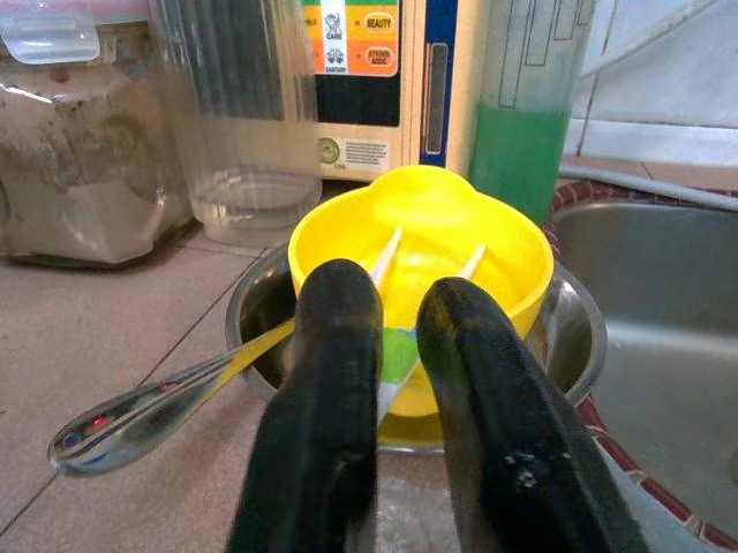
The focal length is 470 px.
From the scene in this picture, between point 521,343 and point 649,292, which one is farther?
point 649,292

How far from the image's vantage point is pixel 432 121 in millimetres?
308

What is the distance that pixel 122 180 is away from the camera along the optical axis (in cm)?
25.5

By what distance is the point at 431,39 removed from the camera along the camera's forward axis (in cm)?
28.2

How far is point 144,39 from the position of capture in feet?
0.813

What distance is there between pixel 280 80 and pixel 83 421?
0.230m

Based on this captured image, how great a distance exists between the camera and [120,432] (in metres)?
0.127

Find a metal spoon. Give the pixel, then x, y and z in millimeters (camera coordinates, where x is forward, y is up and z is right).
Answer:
(138, 409), at (134, -39, -68)

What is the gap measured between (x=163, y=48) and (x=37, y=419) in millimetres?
195

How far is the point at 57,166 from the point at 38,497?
16.0 cm

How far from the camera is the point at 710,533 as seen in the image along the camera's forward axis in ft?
0.500

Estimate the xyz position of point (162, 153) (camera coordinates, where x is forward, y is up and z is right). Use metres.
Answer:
(0.272, 0.072, -0.124)

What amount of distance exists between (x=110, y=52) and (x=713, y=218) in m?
0.448

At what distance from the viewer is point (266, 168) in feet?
1.001

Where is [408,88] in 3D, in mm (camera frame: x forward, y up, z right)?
(300, 122, 23)

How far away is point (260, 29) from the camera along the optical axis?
0.264 meters

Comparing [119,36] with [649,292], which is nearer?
[119,36]

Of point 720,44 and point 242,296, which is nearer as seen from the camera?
point 242,296
